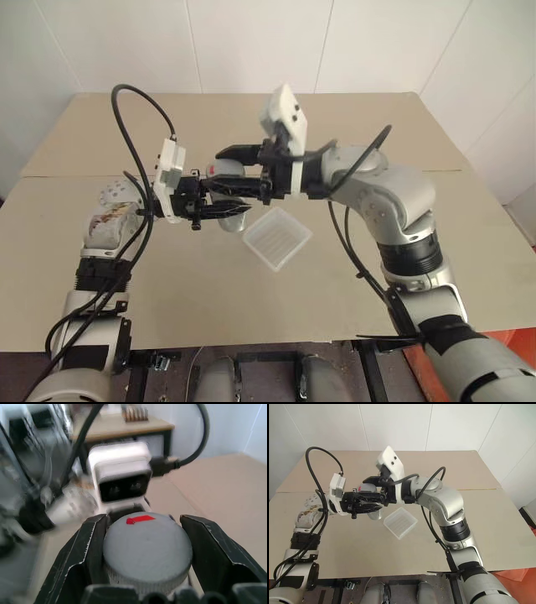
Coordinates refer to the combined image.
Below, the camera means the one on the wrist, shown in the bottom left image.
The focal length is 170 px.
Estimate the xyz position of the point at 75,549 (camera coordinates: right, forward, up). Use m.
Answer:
(-0.022, 0.064, -0.017)

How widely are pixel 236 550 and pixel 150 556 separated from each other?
1.42 inches

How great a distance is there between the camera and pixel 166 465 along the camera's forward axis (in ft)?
0.493

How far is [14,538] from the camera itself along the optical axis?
248 mm

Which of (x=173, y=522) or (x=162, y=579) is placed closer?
(x=162, y=579)

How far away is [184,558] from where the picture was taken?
0.077 m

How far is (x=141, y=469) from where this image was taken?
12.6 cm

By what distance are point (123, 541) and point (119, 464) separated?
6.5 centimetres

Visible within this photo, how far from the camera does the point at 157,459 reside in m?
0.147

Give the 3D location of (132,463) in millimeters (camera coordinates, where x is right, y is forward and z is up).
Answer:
(1, 129, 33)

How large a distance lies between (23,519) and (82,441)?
0.172 m

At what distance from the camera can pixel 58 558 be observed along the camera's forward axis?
0.207 ft

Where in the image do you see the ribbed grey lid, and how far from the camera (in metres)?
(147, 548), 0.082 metres

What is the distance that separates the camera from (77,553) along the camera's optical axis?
0.063 m

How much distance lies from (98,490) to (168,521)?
0.217ft

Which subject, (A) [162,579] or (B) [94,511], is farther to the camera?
(B) [94,511]

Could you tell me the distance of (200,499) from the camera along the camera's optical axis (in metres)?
0.500

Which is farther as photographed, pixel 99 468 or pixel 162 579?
pixel 99 468
